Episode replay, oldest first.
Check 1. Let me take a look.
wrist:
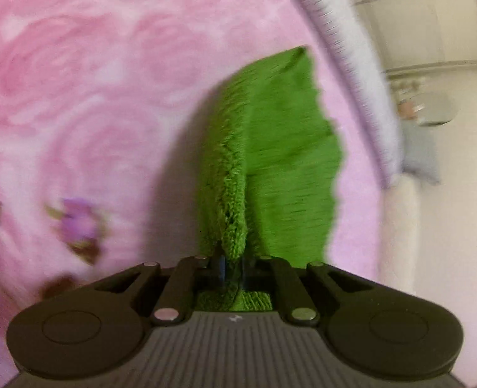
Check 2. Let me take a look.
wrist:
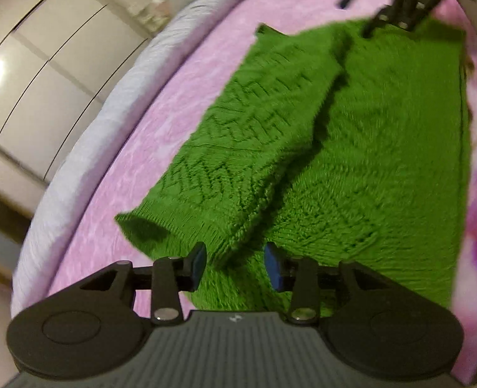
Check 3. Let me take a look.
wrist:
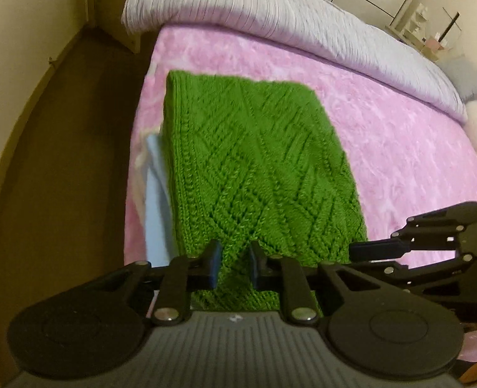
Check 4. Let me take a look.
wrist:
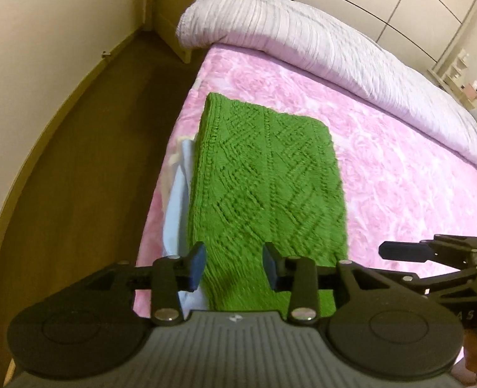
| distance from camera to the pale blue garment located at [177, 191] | 250 millimeters. |
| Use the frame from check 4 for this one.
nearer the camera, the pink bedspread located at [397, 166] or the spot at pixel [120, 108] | The pink bedspread located at [397, 166]. |
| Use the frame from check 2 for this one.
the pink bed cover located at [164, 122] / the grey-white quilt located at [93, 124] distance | 549 millimeters. |
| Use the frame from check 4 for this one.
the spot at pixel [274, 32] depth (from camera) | 575 millimeters. |
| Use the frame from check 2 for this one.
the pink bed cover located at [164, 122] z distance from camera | 568 millimeters. |
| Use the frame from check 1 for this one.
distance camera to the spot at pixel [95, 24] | 133 millimeters. |
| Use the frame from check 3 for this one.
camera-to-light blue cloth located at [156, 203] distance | 190 millimeters. |
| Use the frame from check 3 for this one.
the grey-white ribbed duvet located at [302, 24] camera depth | 579 millimeters. |
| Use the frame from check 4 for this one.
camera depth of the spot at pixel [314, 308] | 62 millimeters. |
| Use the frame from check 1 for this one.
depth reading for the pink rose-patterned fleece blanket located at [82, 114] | 135 millimeters. |
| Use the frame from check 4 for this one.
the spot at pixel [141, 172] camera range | 981 millimeters. |
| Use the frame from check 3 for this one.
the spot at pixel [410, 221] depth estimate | 171 millimeters. |
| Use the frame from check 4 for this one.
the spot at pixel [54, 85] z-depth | 800 millimeters. |
